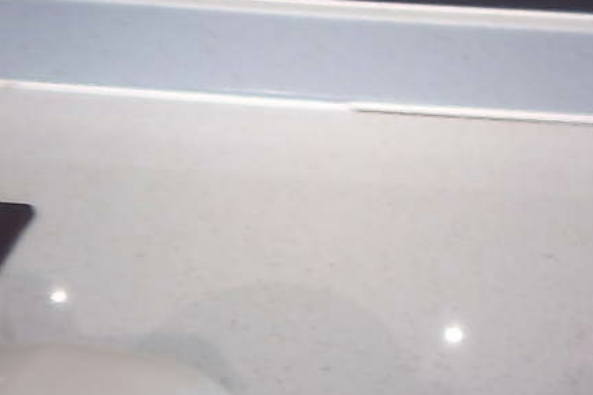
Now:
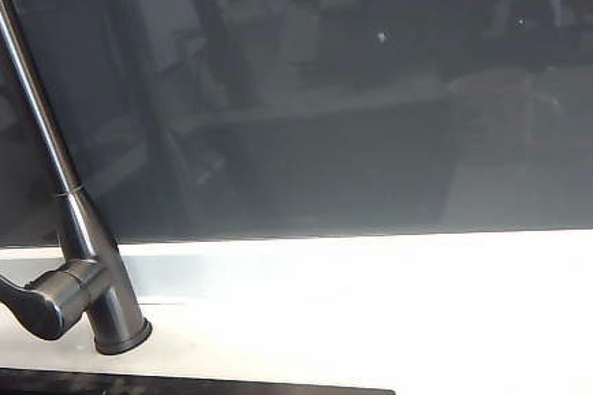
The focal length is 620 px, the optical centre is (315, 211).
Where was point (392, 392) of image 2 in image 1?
[28, 207]
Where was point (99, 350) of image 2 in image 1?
out of view
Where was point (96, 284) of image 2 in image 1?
out of view
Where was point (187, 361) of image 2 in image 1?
out of view
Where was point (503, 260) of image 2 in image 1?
[225, 30]
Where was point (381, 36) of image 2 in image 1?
out of view
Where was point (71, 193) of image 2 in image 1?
out of view
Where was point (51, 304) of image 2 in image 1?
out of view
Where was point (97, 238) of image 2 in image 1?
out of view
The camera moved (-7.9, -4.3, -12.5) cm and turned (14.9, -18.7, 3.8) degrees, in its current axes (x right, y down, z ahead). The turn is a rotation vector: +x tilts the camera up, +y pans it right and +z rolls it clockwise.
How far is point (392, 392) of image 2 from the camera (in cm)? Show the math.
Same point in image 1: (28, 207)
Lens distortion: small
Without the rotation = (28, 207) rotated by (-14.9, 18.7, -3.8) degrees = (249, 378)
Disparity in x = 249 - 392 = -143 px
Pixels from centre = 249 - 315 = -66 px
Depth = (focal length · move right - pixels from centre · move ahead) / disparity = (620 · (-7.9) - (-66) · (-12.5)) / (-143) = (-4898 - 825) / (-143) = -5723 / (-143) = 40.0 cm
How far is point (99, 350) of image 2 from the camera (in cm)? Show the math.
Same point in image 1: out of view, so can't triangulate
Depth by eye ≈ 53.4 cm
